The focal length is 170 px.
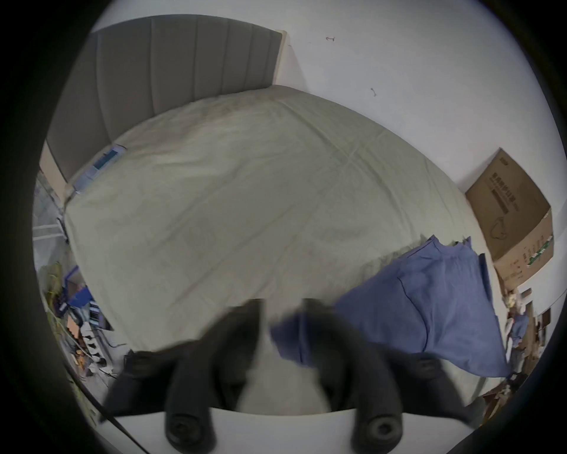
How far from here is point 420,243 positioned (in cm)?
26.6

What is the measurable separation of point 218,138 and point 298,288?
326mm

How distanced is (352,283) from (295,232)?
10.0 centimetres

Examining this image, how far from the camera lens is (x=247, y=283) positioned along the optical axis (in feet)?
0.560

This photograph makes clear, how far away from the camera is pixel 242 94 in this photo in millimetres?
545

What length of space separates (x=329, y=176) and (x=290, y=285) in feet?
0.718

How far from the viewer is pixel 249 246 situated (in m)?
0.195

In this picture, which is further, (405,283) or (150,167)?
(150,167)

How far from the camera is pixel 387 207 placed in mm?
297

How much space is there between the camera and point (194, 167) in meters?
0.248

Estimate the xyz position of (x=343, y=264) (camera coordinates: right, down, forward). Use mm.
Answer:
(78, 49, 206)

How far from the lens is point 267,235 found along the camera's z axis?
0.208 m

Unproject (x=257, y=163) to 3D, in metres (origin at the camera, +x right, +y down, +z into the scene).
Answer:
(-0.047, -0.114, 0.283)

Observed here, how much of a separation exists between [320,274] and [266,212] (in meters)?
0.108

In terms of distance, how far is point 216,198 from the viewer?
0.223m

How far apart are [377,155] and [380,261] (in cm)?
38.5

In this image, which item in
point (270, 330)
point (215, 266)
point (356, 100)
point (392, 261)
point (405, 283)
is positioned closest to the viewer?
point (270, 330)

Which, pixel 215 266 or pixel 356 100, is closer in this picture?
pixel 215 266

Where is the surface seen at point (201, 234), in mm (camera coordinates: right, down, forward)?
(-100, 8, 189)

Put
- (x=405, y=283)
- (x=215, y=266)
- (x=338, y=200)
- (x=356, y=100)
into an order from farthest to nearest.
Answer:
(x=356, y=100), (x=338, y=200), (x=405, y=283), (x=215, y=266)

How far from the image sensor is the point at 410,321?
16.5cm

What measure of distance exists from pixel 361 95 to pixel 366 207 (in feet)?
2.914

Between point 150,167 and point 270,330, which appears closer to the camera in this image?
point 270,330
